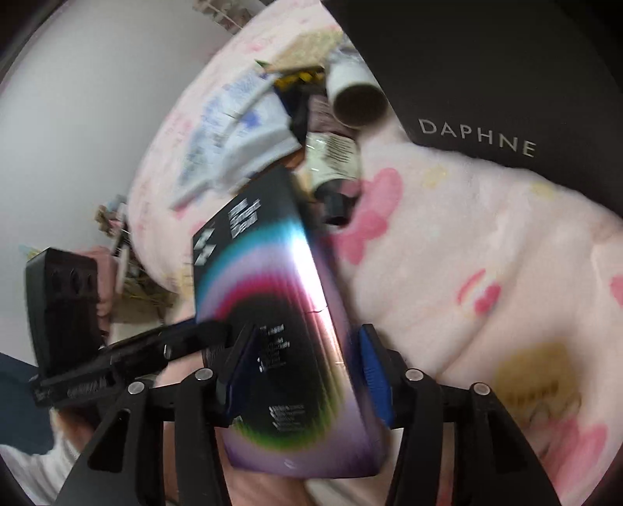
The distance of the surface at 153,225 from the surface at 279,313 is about 35 cm.
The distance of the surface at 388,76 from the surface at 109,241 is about 191 cm.
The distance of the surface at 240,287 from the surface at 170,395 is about 8 cm.
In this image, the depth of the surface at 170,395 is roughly 7 cm.
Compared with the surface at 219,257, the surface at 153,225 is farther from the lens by 20 cm.
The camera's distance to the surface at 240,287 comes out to 13 cm.
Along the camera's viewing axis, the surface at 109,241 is 130 cm out.
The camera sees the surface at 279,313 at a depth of 12 cm.
